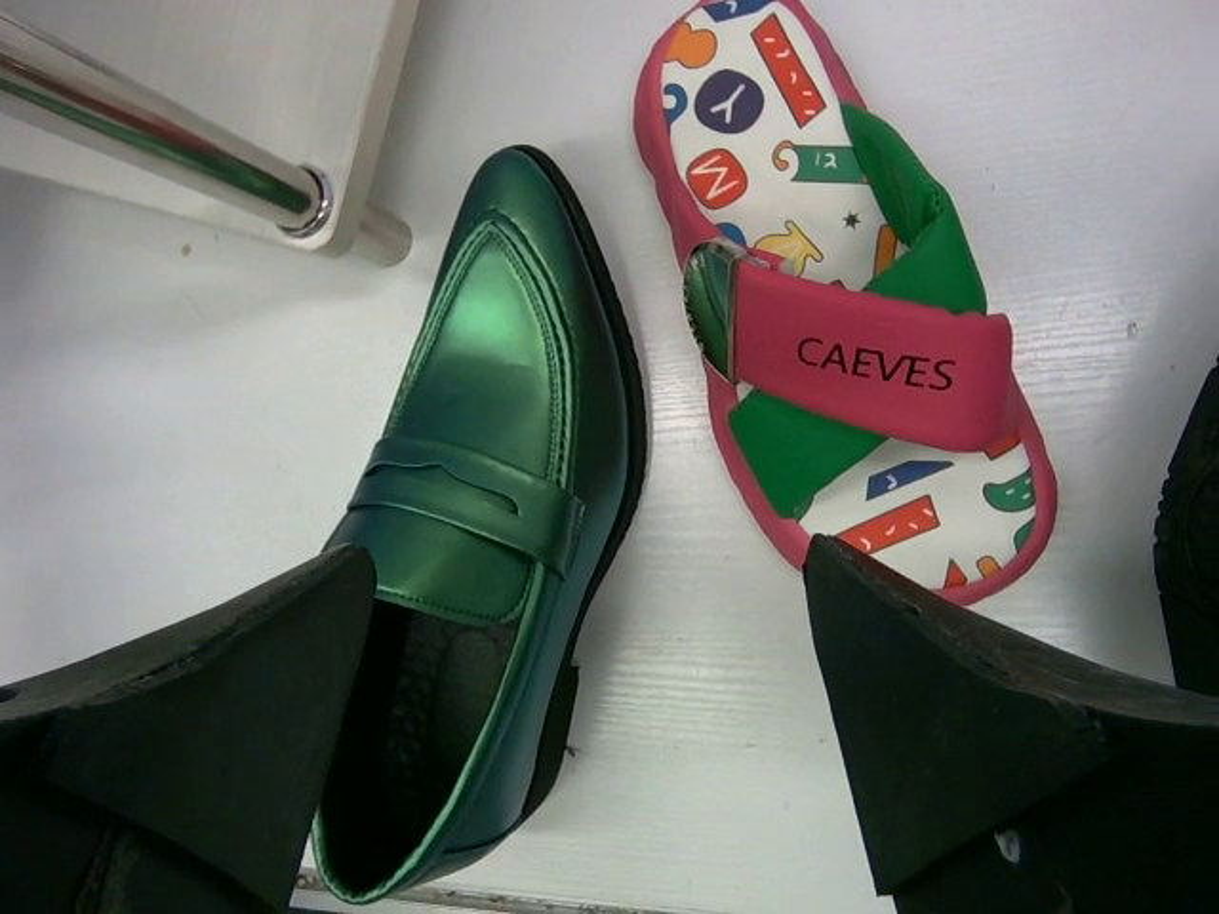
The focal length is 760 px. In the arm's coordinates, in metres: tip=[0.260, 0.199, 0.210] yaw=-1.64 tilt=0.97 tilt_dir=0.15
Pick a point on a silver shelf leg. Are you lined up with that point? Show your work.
Silver shelf leg: pixel (174, 134)
Going straight down, the gripper lands at: (734, 533)
Error right in the picture ≈ -0.154 m
Error up in the picture ≈ 0.133 m
Picture right, in the arm's axes = (cos(yaw), sin(yaw)) = (cos(-1.64), sin(-1.64)) = (-0.069, -0.998)
Picture up, in the arm's axes = (-sin(yaw), cos(yaw)) = (0.998, -0.069)
Move = error right * picture right + error up * picture up = -0.154 * (-0.069, -0.998) + 0.133 * (0.998, -0.069) = (0.143, 0.145) m
Target = tip + move = (0.260, 0.199) + (0.143, 0.145) = (0.403, 0.344) m
Distance to move = sqrt(0.143^2 + 0.145^2) = 0.204 m
Lined up (within 0.02 m)? 0.204 >= 0.02, so no
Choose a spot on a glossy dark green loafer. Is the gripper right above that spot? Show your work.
Glossy dark green loafer: pixel (479, 478)
Going straight down, the gripper lands at: (734, 533)
Error right in the picture ≈ -0.084 m
Error up in the picture ≈ 0.023 m
Picture right, in the arm's axes = (cos(yaw), sin(yaw)) = (cos(-1.64), sin(-1.64)) = (-0.069, -0.998)
Picture up, in the arm's axes = (-sin(yaw), cos(yaw)) = (0.998, -0.069)
Move = error right * picture right + error up * picture up = -0.084 * (-0.069, -0.998) + 0.023 * (0.998, -0.069) = (0.029, 0.082) m
Target = tip + move = (0.260, 0.199) + (0.029, 0.082) = (0.289, 0.281) m
Distance to move = sqrt(0.029^2 + 0.082^2) = 0.087 m
Lined up (within 0.02 m)? 0.087 >= 0.02, so no
